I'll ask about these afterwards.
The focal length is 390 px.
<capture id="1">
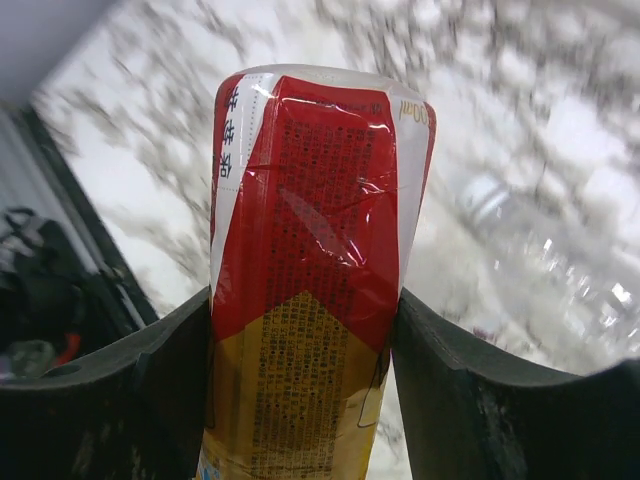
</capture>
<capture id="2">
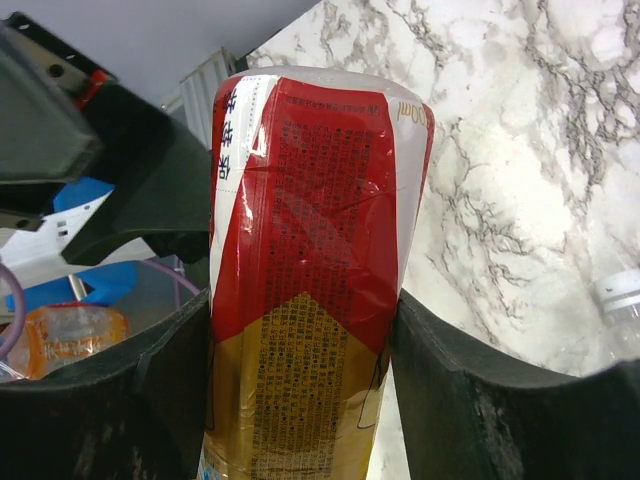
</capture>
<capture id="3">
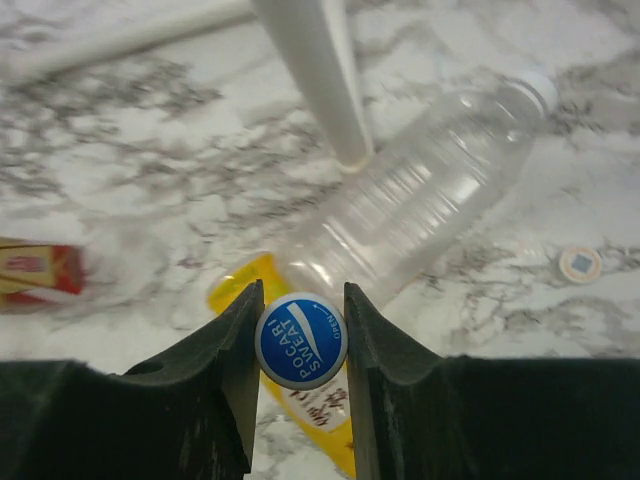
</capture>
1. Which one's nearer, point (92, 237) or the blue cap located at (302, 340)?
The blue cap located at (302, 340).
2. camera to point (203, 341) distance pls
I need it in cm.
9.2cm.
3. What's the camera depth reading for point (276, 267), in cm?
29.9cm.
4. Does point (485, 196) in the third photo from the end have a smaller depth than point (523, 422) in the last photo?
No.
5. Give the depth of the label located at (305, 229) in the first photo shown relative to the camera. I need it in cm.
10.6cm.
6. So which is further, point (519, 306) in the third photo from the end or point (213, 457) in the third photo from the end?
Point (519, 306) in the third photo from the end.
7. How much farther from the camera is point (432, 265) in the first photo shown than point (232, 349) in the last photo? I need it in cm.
20.2cm.
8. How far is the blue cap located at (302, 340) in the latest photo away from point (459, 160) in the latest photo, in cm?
20.2cm.
